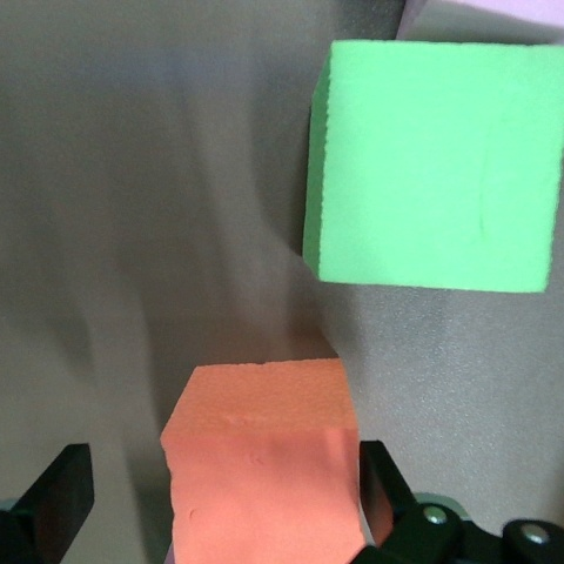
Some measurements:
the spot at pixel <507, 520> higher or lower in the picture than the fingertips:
Lower
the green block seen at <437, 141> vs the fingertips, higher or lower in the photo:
Higher
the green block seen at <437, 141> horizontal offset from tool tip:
Right: 5.5 cm
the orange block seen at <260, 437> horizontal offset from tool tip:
Right: 1.2 cm
